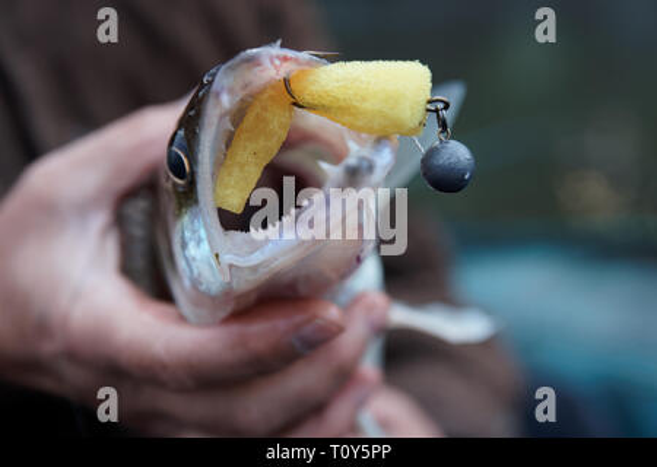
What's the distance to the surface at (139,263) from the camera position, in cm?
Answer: The camera is 36.3 centimeters from the surface at (139,263).
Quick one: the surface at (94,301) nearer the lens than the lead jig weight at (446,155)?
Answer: no
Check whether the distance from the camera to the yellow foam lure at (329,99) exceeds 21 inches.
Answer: no
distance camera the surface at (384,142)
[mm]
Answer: Roughly 277 millimeters.
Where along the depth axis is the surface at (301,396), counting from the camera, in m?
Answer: 0.352 meters or so.
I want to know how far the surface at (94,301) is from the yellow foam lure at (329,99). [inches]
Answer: 5.7 inches or so.
